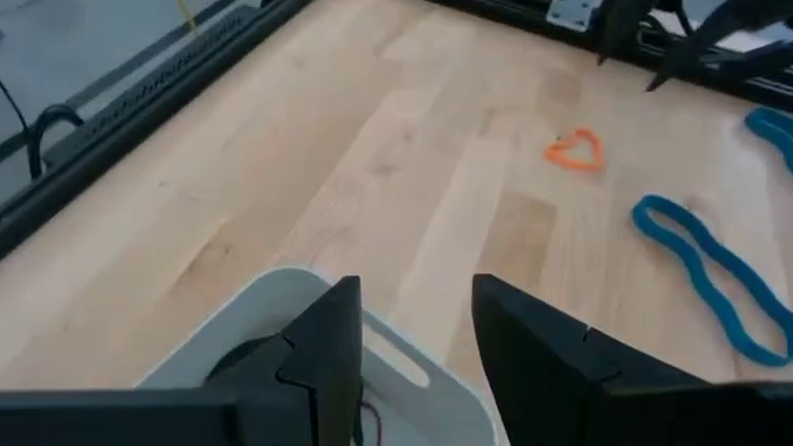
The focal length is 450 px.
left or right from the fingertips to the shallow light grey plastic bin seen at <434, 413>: right
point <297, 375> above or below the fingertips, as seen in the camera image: below
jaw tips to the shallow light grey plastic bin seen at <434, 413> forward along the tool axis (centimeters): 8.3
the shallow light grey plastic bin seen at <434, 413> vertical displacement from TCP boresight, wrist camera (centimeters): down by 12.2
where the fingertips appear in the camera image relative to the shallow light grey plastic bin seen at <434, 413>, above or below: above
